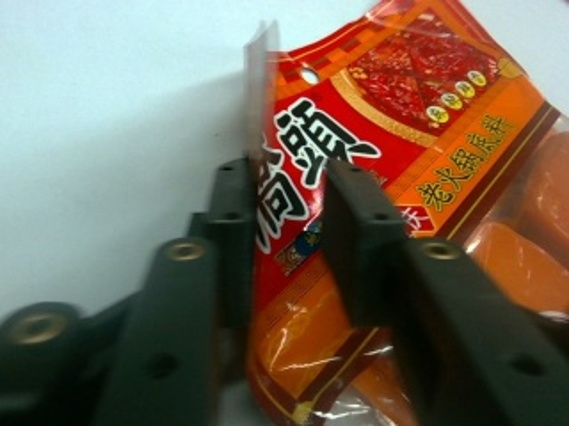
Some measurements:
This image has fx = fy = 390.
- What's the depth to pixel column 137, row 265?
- Approx. 3.7 inches
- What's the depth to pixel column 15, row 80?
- Approx. 4.1 inches
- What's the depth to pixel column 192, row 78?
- Approx. 4.9 inches
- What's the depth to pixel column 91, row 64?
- Approx. 4.5 inches
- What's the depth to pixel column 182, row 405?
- Approx. 1.8 inches
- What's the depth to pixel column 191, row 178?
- Approx. 4.3 inches
